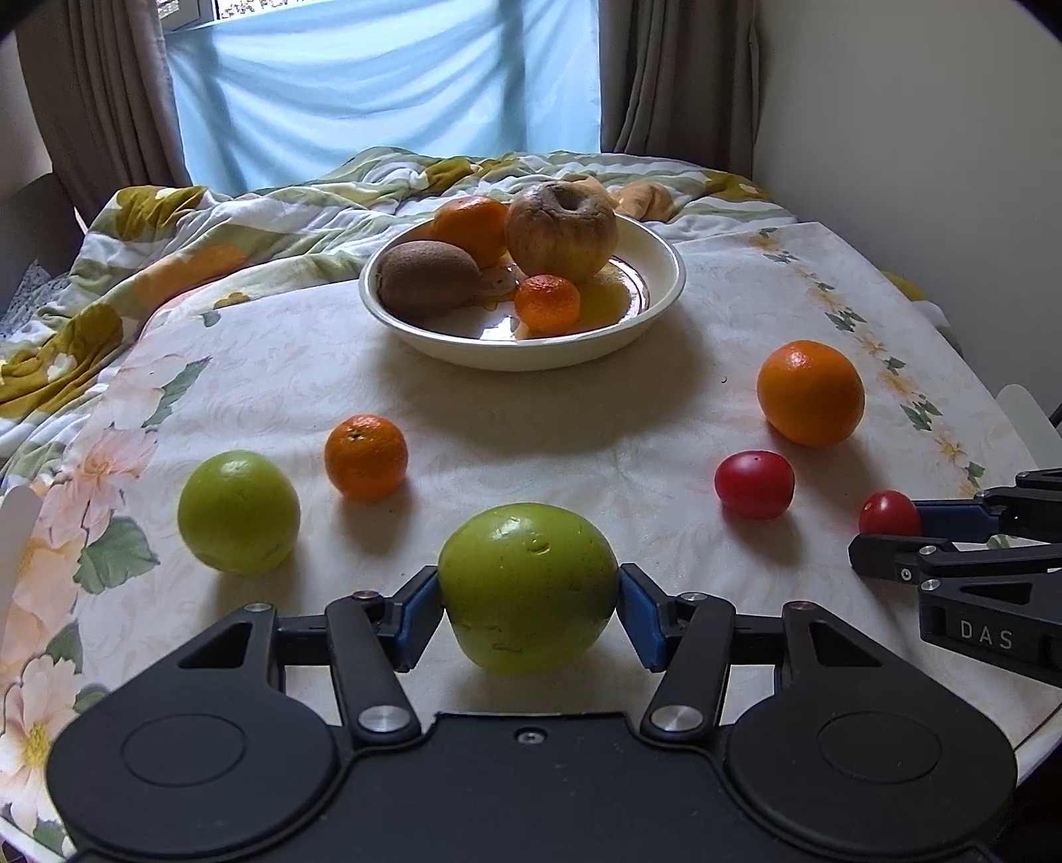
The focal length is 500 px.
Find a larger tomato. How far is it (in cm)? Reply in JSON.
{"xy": [753, 484], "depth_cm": 18.5}
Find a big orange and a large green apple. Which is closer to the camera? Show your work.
Big orange: at (809, 392), depth ≈ 19.9 cm
Large green apple: at (527, 585), depth ≈ 12.1 cm
Depths: 12.1 < 19.9
Answer: large green apple
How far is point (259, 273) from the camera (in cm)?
65.2
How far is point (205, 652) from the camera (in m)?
0.075
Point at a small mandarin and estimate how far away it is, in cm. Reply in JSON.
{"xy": [547, 303], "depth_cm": 25.3}
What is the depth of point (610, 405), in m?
0.242
